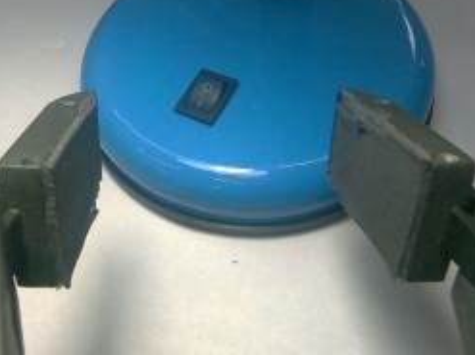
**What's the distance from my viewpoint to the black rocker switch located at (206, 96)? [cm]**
14.6 centimeters or so.

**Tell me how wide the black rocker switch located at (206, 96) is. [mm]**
Maybe 15 millimeters.

